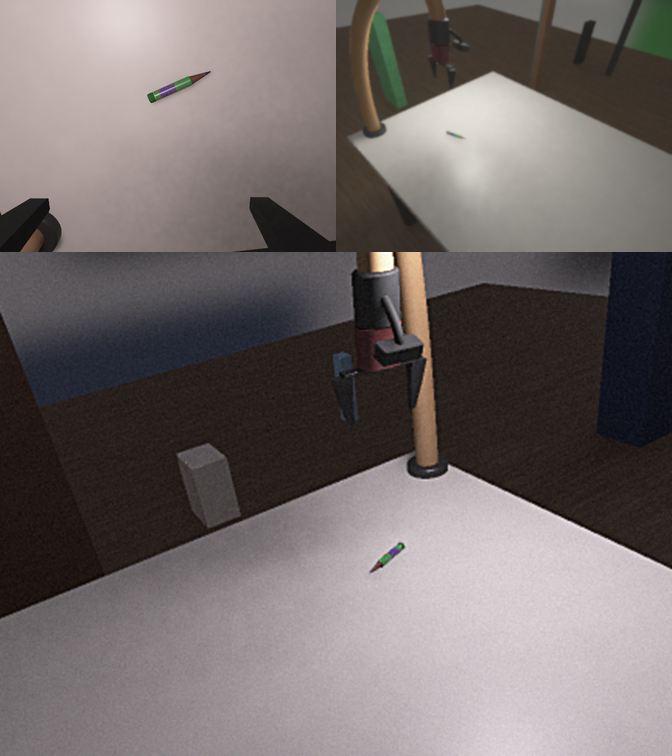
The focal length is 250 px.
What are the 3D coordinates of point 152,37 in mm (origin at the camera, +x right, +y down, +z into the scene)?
(-20, -122, 344)

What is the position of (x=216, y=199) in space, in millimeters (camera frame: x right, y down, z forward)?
(82, 123, 428)

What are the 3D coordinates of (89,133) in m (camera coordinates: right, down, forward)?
(-0.119, 0.011, 0.387)

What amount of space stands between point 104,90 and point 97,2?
11.7cm

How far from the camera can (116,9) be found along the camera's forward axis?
333 mm

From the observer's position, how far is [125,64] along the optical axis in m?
0.355

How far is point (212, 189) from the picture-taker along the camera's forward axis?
422mm

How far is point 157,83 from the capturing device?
1.197 feet

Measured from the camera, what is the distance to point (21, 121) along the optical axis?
0.380m

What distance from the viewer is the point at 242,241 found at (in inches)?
18.01

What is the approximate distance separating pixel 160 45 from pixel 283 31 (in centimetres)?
17.1

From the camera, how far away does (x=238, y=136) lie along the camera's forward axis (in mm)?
392

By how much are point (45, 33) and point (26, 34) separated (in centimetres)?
2.5

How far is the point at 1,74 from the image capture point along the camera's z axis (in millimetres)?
358

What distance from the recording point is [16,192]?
418mm
